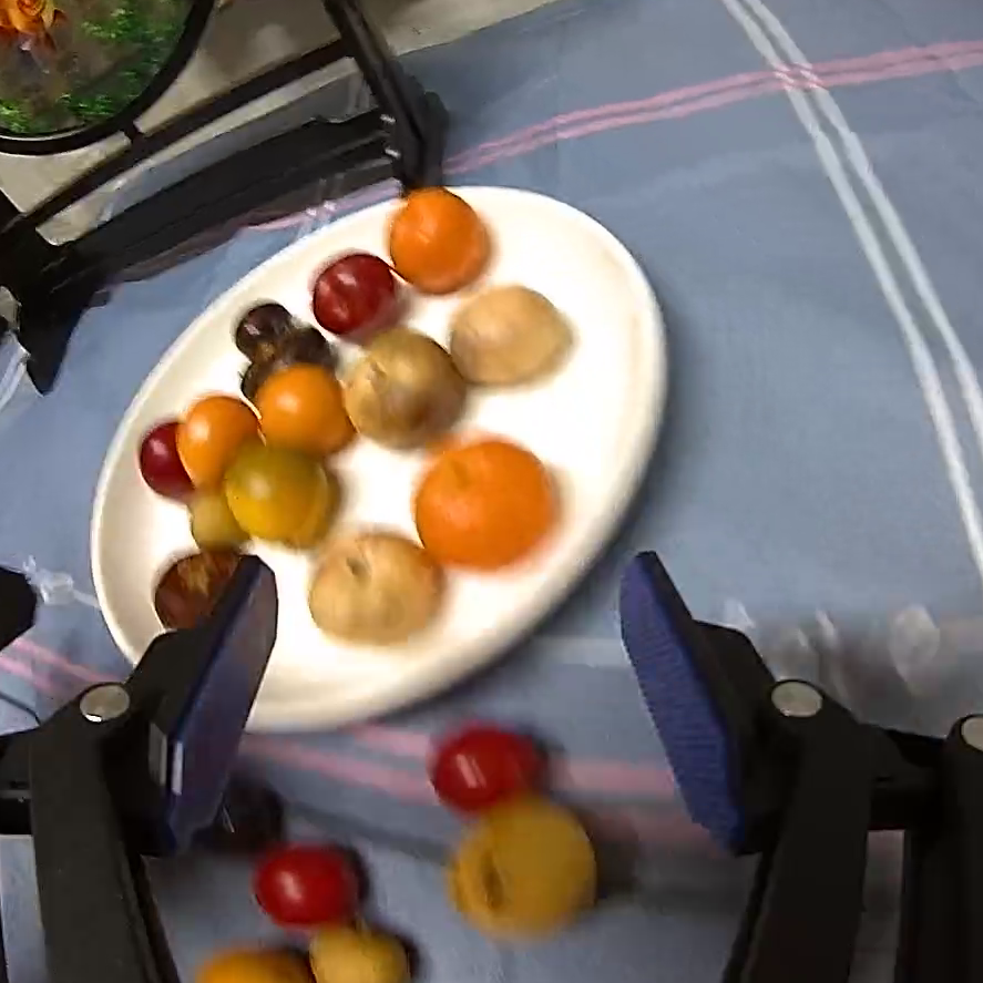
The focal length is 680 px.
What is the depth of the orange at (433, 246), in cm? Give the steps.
True span ≈ 4.5 cm
Endpoints: (402, 278), (473, 207)
Span in pixels = √((473 − 402)² + (278 − 207)²) = 100 px
Depth = focal length × true span ÷ span in pixels = 680 × 4.5 ÷ 100 = 30.6 cm
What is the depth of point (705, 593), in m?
0.18
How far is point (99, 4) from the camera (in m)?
0.32
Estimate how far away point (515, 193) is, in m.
0.30
